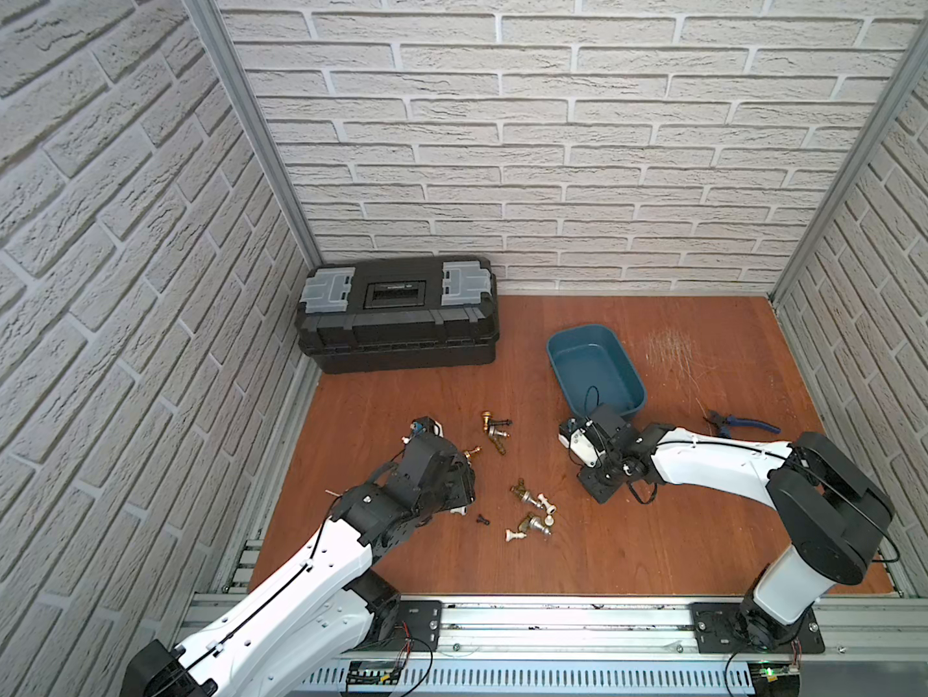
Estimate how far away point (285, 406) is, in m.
1.06
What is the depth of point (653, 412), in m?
1.01
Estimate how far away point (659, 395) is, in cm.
103.3
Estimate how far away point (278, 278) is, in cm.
102.4
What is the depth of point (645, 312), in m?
1.20
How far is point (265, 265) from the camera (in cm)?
97.3
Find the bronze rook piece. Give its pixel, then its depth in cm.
(523, 526), 84.8 cm
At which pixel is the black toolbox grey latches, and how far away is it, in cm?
(418, 310), 95.5 cm
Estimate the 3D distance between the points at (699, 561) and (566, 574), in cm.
23.6
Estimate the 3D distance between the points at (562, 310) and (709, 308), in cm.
38.4
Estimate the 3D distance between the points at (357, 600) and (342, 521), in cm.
17.5
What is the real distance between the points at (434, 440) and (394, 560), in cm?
31.7
